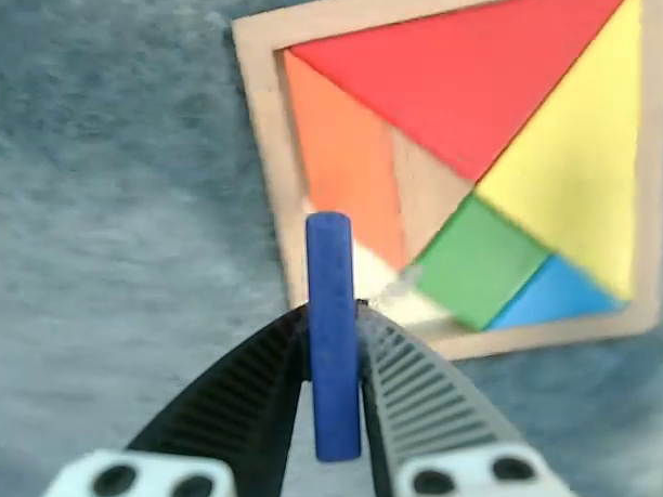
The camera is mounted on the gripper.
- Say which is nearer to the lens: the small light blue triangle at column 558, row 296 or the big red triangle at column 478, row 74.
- The big red triangle
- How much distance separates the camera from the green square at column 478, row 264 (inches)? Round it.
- 6 in
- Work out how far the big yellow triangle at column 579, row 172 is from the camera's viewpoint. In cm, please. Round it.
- 15 cm
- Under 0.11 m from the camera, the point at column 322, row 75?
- No
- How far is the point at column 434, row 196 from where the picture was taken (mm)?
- 151 mm
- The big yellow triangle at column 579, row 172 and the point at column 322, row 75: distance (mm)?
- 82 mm
